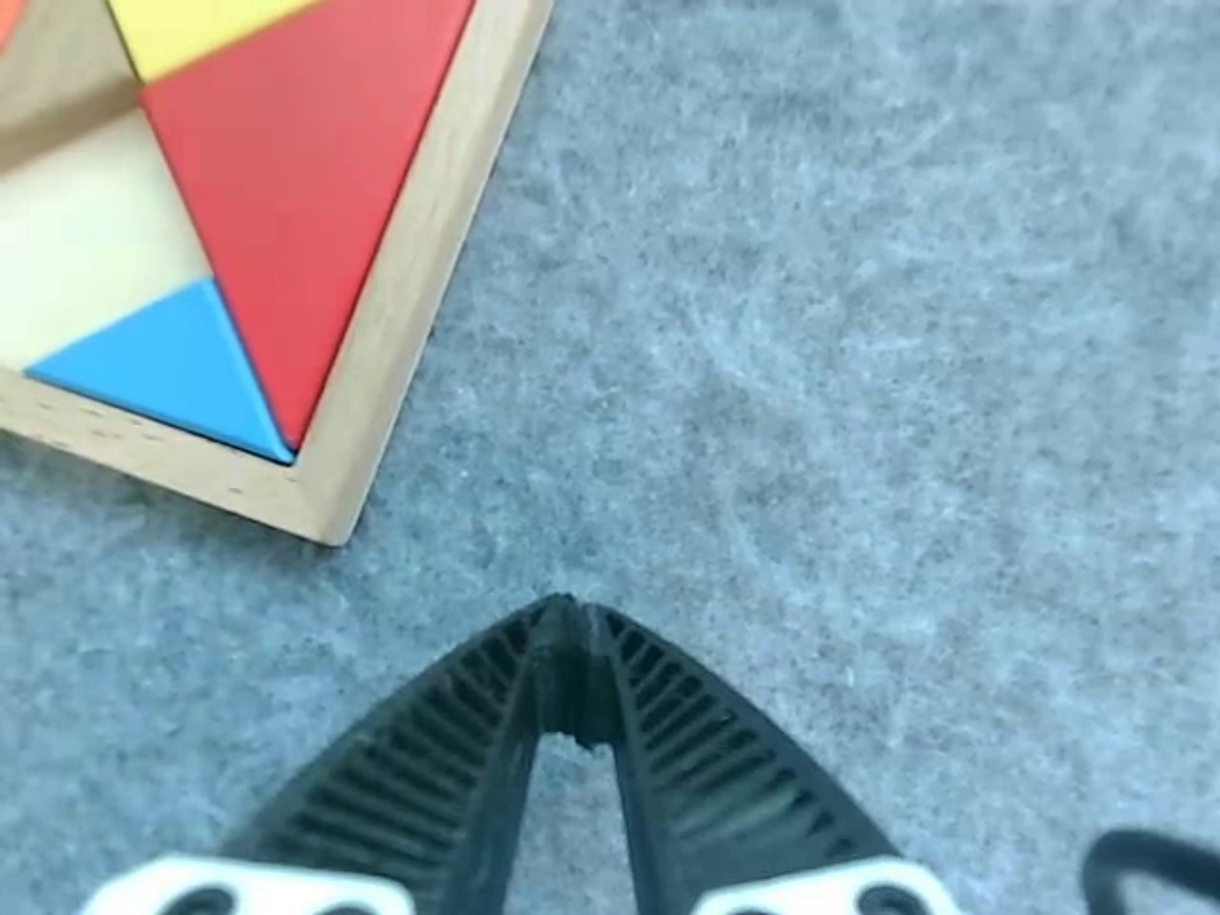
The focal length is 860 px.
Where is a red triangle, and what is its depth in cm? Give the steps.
Pixel: (290, 132)
Edges: (159, 136), (384, 224)
Apparent size = √((384 - 159)² + (224 - 136)²) = 242 px
Real size ≈ 4.1 cm
Distance from the camera = focal length · real size / apparent size = 860 · 4.1 / 242 = 14.6 cm
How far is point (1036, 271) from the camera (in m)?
0.140
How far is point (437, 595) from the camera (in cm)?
13.8
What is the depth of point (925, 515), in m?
0.135
